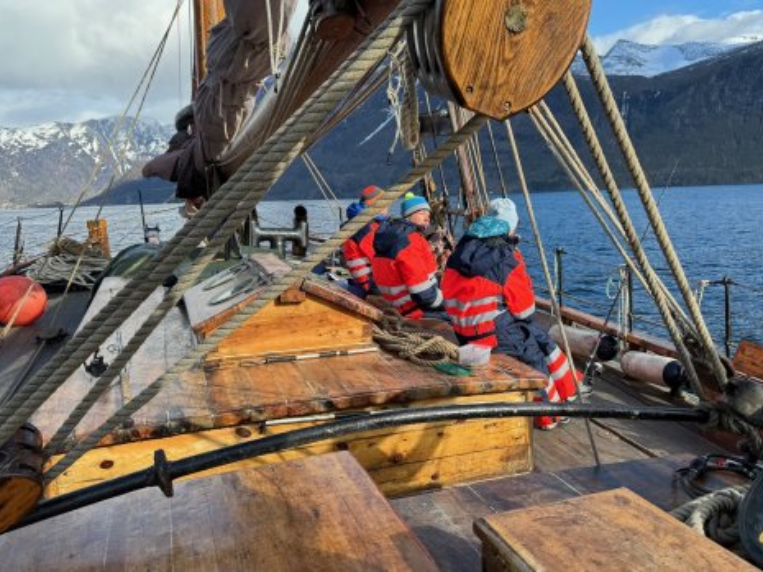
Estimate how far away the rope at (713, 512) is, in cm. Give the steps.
Edges: (669, 512), (738, 512)
Real span ≈ 22.1 cm
Span in pixels = 738 − 669 = 69 px
Focal length ≈ 700 px
Distance = focal length × real span ÷ span in pixels = 700 × 22.1 ÷ 69 = 224.2 cm
